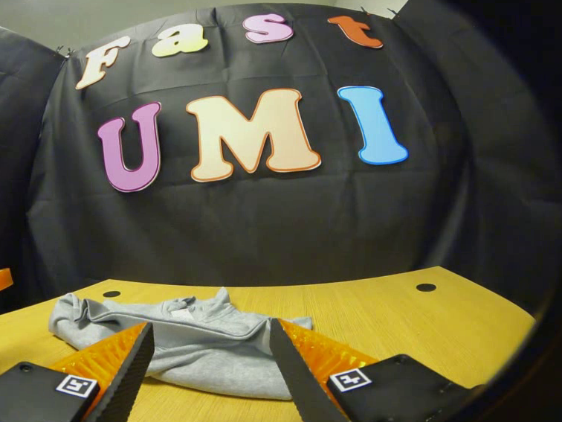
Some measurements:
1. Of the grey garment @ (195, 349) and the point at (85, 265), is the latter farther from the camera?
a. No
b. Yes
b. Yes
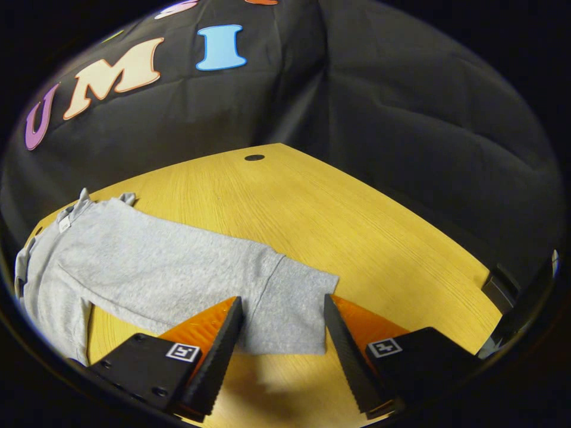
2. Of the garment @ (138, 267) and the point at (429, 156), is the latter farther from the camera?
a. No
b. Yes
b. Yes
